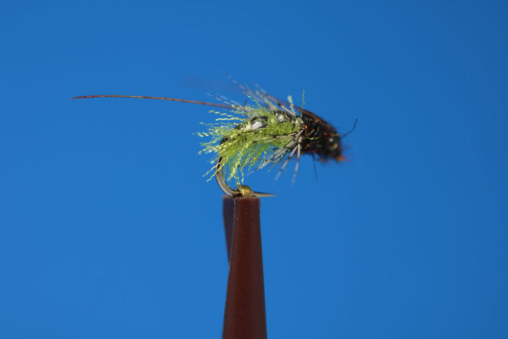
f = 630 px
Question: In the actual world, the artificial fly seen at (261,136) is how far from the long antenna seen at (155,98), in metres? Number only.
Answer: 0.012

Question: In the actual world, the point at (268,136) is how far from the point at (256,275), in metres? Number only.
Answer: 0.014

Question: In the actual world, the point at (238,145) is how far from the point at (238,251), in metres? Number only.
Answer: 0.011

